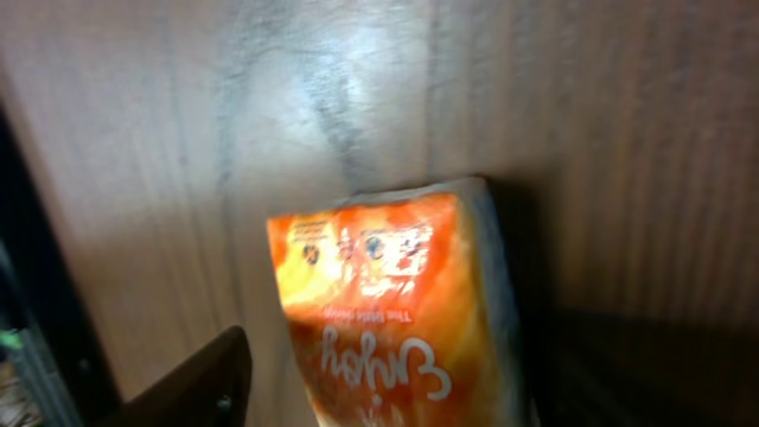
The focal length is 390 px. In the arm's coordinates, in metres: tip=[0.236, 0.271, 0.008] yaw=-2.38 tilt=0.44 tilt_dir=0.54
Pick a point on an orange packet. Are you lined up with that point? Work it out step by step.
Orange packet: at (391, 320)
Going straight down, the gripper lands at: (375, 353)
Offset right in the picture ≈ 0.010 m
Offset up in the picture ≈ 0.021 m
Picture right, in the arm's axes = (cos(yaw), sin(yaw)) = (cos(-2.38), sin(-2.38)) = (-0.724, -0.690)
Picture up, in the arm's axes = (-sin(yaw), cos(yaw)) = (0.690, -0.724)
Move = offset right · picture right + offset up · picture up = 0.010 · (-0.724, -0.690) + 0.021 · (0.690, -0.724) = (0.007, -0.022) m
Goal = tip + move = (0.236, 0.271) + (0.007, -0.022) = (0.243, 0.249) m
Distance to move = √(0.007² + (-0.022)²) = 0.023 m
Lined up (within 0.02 m)? 0.023 ≥ 0.02, so no
